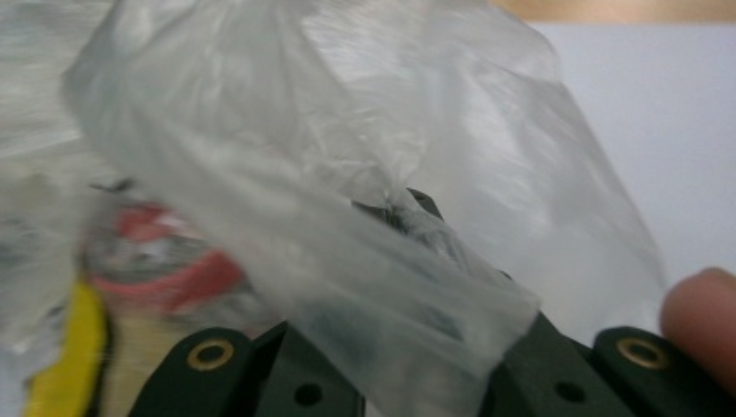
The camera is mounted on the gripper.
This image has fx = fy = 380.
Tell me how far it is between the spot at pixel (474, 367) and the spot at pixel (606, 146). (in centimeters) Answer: Around 18.9 centimeters, point to point.
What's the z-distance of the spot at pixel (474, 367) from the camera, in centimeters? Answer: It's about 6.1 centimeters away.
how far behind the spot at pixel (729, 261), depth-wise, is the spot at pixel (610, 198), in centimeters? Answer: 2.8 centimeters behind.
